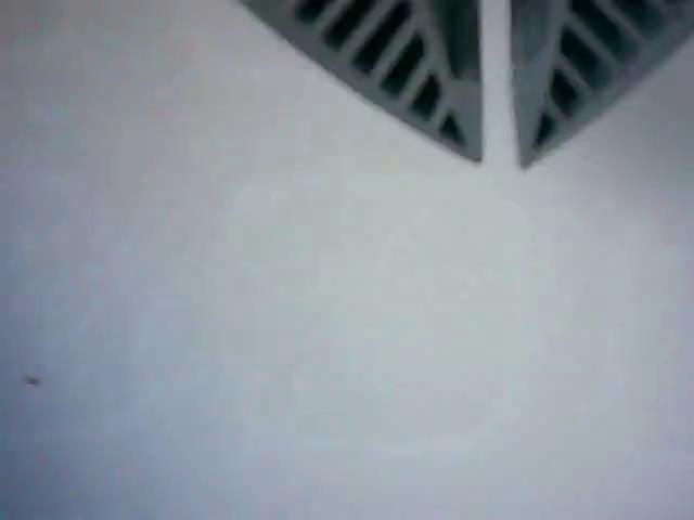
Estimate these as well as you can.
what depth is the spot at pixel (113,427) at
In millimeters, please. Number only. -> 153
